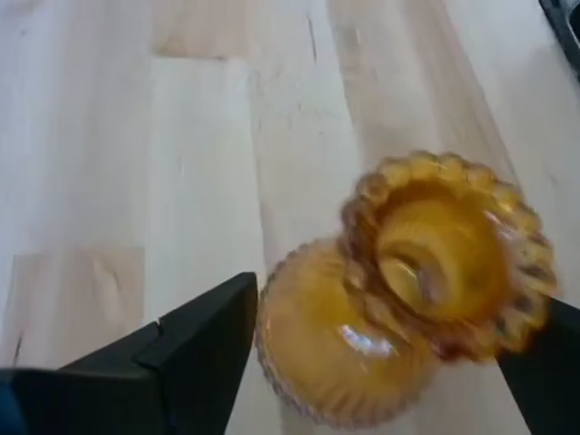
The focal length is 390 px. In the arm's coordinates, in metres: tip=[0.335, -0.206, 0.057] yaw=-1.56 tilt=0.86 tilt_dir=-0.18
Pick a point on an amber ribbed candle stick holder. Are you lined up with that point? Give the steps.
Amber ribbed candle stick holder: at (429, 278)
Going straight down, the gripper lands at: (370, 289)
Gap right in the picture ≈ 0.000 m
Gap up in the picture ≈ -0.010 m (as if seen from straight overhead; perspective puts the point's pixel above the landing spot)
Picture right, in the arm's axes = (cos(yaw), sin(yaw)) = (cos(-1.56), sin(-1.56)) = (0.011, -1.000)
Picture up, in the arm's axes = (-sin(yaw), cos(yaw)) = (1.000, 0.011)
Move = gap right * picture right + gap up * picture up = 0.000 * (0.011, -1.000) + (-0.010) * (1.000, 0.011) = (-0.010, 0.000) m
Goal = tip + move = (0.335, -0.206) + (-0.010, 0.000) = (0.325, -0.206) m
Length of the move = sqrt((-0.010)^2 + 0.000^2) = 0.010 m
Lined up (within 0.02 m)? 0.010 < 0.02, so yes
